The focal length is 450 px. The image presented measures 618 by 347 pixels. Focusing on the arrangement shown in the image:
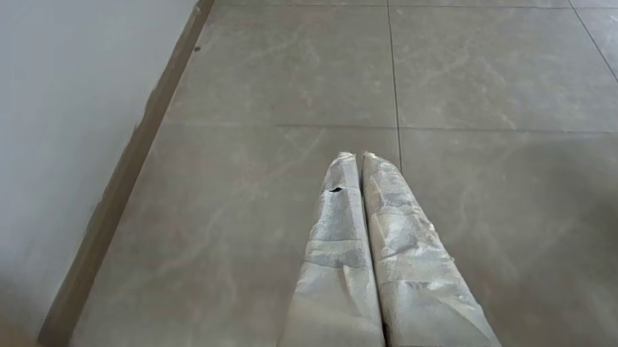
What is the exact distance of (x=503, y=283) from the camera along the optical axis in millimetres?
824

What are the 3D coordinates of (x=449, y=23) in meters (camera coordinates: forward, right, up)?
(1.452, 0.453, 0.483)

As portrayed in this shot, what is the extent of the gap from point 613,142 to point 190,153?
102.1 cm

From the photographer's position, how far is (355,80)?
1261 mm

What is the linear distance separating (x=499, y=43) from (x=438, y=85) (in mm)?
296

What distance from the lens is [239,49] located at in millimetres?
1390

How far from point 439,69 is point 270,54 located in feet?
1.64

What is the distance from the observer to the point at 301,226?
0.92 metres

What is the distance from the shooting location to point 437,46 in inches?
53.65

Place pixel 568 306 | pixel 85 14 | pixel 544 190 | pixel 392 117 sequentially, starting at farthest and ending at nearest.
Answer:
pixel 392 117 > pixel 544 190 > pixel 85 14 > pixel 568 306

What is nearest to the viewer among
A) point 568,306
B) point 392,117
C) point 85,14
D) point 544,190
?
point 568,306

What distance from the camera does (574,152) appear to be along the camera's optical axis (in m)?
1.04

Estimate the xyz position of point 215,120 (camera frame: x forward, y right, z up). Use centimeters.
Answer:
(117.0, -24.1, 13.6)

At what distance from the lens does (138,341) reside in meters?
0.78

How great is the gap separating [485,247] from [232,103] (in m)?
0.73

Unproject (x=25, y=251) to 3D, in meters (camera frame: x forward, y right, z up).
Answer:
(0.707, -0.447, -0.124)

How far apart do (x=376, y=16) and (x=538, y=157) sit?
73.5 centimetres

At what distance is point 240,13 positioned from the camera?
1.54m

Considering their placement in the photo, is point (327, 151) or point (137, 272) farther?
point (327, 151)

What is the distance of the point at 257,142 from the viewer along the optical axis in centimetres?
110.7

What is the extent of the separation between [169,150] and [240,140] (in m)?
0.17

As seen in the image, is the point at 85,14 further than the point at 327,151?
No

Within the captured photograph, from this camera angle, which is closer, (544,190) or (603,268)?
(603,268)
